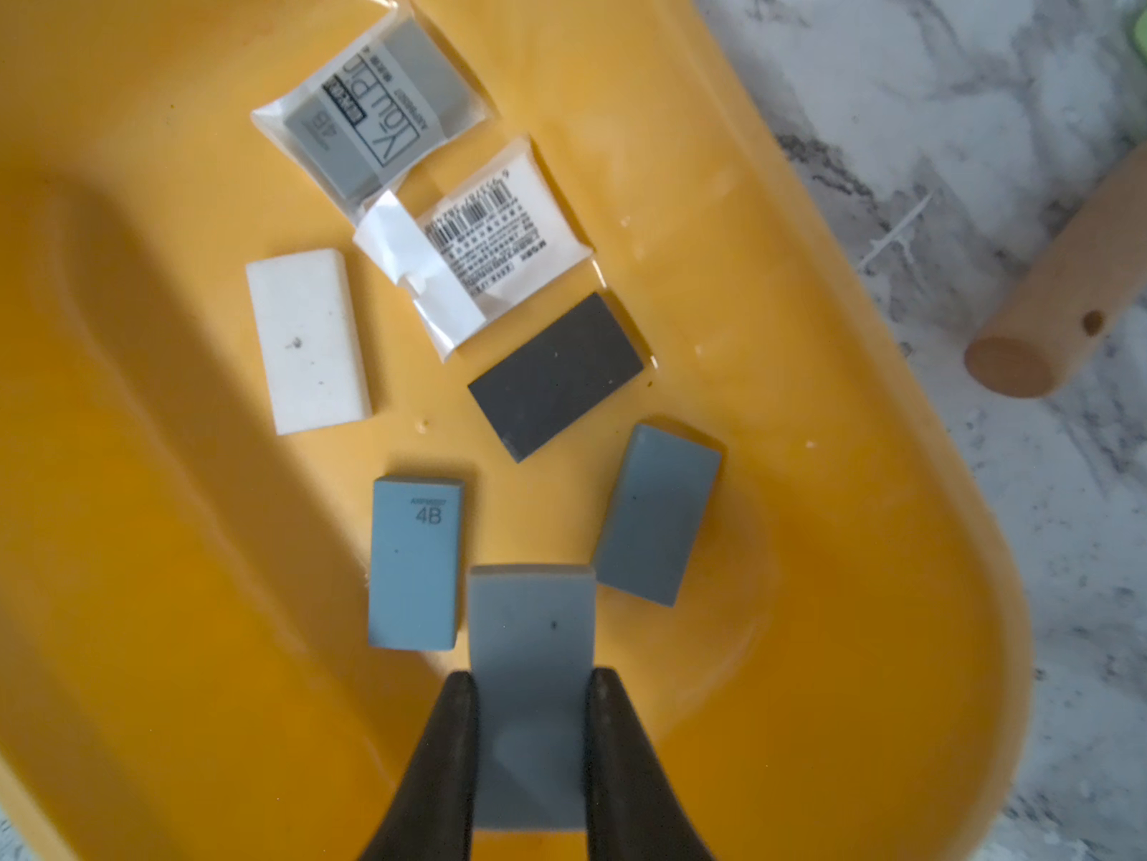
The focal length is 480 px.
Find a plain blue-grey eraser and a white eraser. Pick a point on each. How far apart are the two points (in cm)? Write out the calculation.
Plain blue-grey eraser: at (657, 514), depth: about 14.1 cm
White eraser: at (312, 339), depth: about 13.2 cm
Offset across the image: about 10.8 cm
Depth offset = 14.1 - 13.2 = 0.9 cm
Distance = sqrt(offset across the image^2 + depth offset^2) = sqrt(10.8^2 + 0.9^2) = 10.8 cm
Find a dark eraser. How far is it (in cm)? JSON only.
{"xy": [556, 374], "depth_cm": 13.7}
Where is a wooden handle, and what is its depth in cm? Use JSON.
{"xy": [1079, 274], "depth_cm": 12.8}
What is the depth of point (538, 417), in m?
0.140
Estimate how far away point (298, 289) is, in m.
0.131
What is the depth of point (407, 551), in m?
0.138
